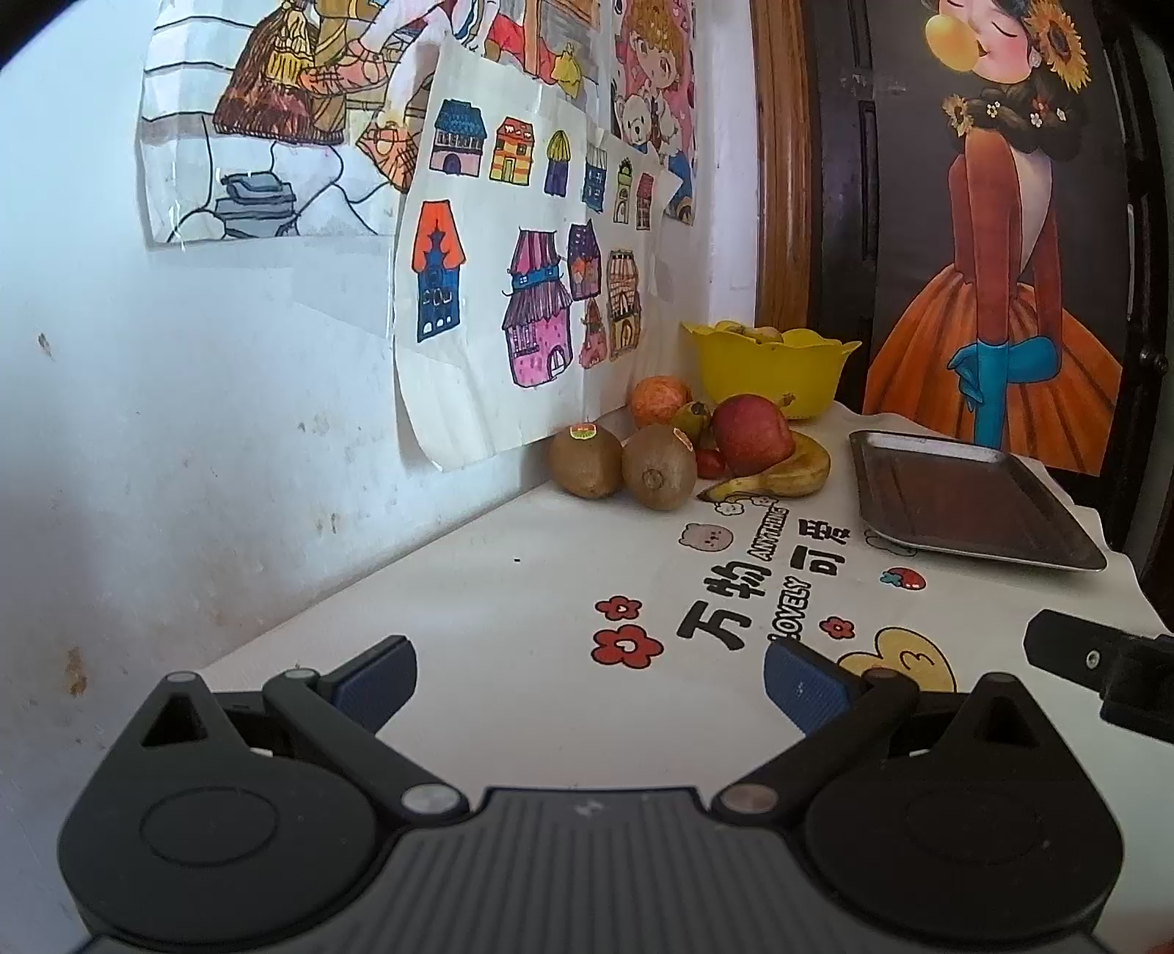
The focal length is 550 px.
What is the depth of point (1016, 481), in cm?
43.3
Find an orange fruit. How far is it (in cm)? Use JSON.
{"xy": [659, 401], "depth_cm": 50.1}
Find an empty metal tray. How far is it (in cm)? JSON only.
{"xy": [962, 500], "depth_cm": 39.8}
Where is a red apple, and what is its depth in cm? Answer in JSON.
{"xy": [750, 434], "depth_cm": 40.3}
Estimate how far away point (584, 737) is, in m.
0.186
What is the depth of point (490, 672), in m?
0.215
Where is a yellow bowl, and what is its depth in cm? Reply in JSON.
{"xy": [767, 368], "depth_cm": 55.6}
